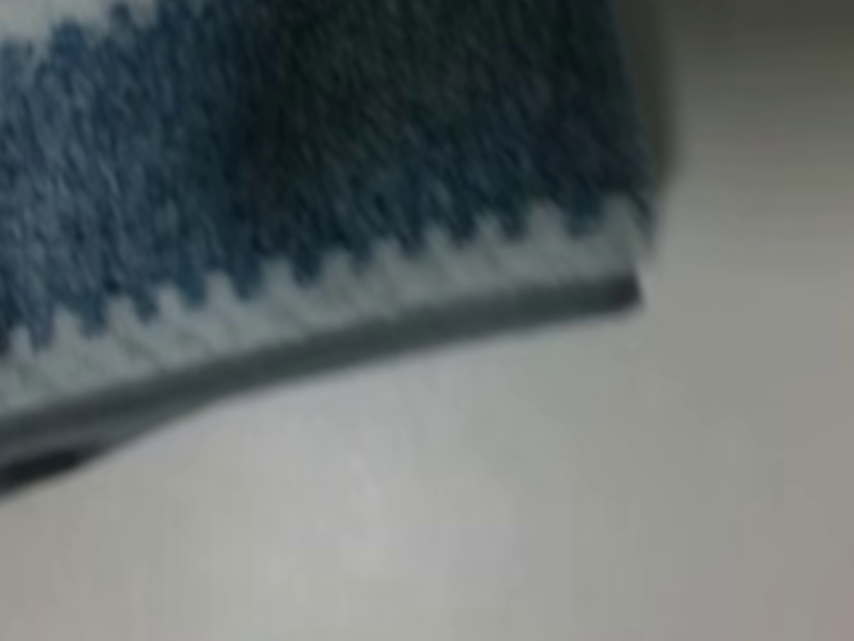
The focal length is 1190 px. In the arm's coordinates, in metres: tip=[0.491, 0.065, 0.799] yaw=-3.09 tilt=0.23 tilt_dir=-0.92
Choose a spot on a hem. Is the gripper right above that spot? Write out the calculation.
Hem: pixel (328, 344)
Going straight down, the gripper lands at: (487, 334)
Gap right in the image ≈ -0.025 m
Gap up in the image ≈ -0.003 m
Image right, in the arm's axes = (cos(yaw), sin(yaw)) = (cos(-3.09), sin(-3.09)) = (-0.999, -0.052)
Image up, in the arm's axes = (-sin(yaw), cos(yaw)) = (0.052, -0.999)
Move = gap right × image right + gap up × image up = -0.025 × (-0.999, -0.052) + (-0.003) × (0.052, -0.999) = (0.025, 0.004) m
Goal = tip + move = (0.491, 0.065) + (0.025, 0.004) = (0.516, 0.069) m
Length of the move = √(0.025² + 0.004²) = 0.025 m
Lined up (within 0.02 m)? 0.025 ≥ 0.02, so no
